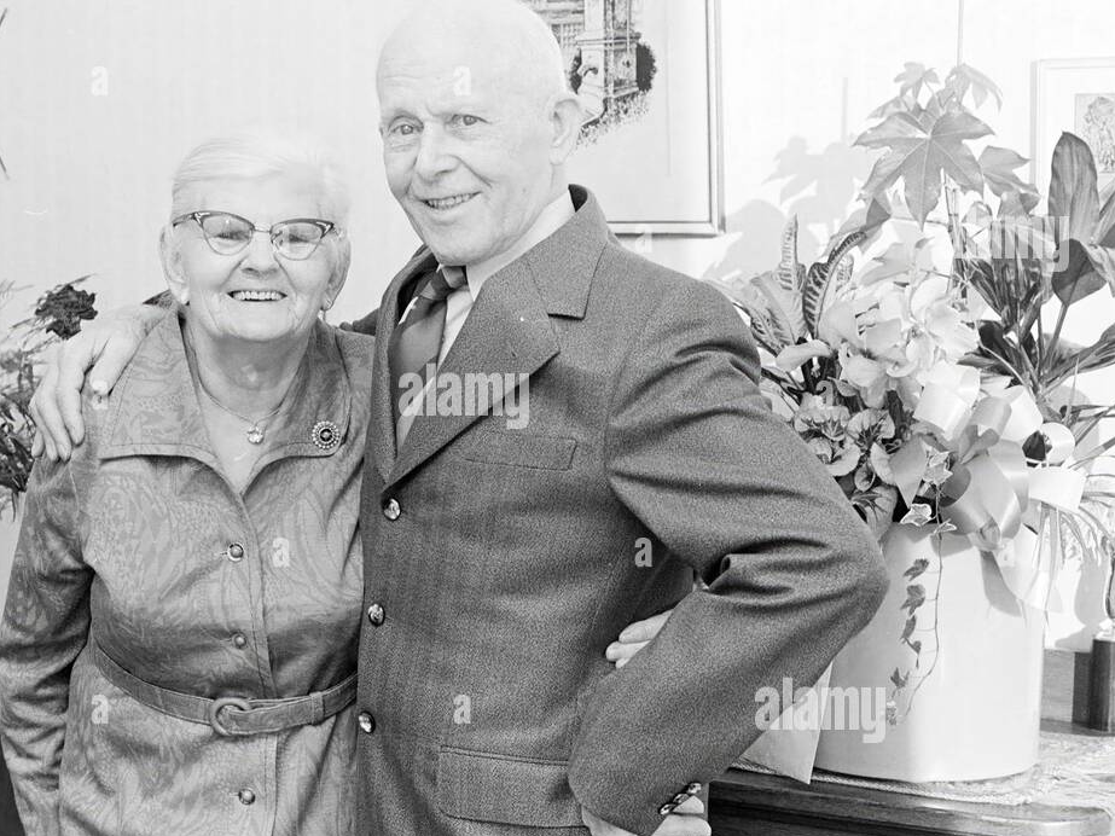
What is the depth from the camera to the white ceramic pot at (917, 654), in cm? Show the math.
Edges: (928, 533), (928, 784)
True span across the line of sight ≈ 26.9 cm
Span in the image = 784 − 533 = 251 px
Focal length ≈ 1640 px
Distance = focal length × true span / span in the image = 1640 × 26.9 / 251 = 175.8 cm
